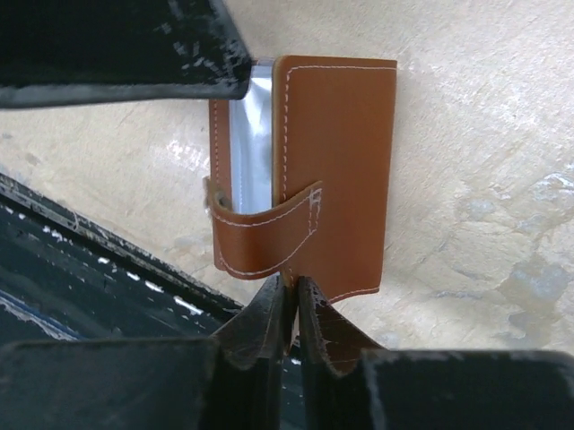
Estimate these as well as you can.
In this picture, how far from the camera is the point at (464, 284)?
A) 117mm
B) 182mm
B)
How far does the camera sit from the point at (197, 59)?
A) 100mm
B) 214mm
A)
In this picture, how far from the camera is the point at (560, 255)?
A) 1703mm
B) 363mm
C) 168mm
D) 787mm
C)
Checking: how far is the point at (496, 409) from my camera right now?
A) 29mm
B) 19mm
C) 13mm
A)
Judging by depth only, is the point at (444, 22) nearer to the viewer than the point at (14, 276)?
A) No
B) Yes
B)
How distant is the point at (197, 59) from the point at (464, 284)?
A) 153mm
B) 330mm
A)
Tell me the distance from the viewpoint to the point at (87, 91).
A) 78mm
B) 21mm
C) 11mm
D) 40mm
A)
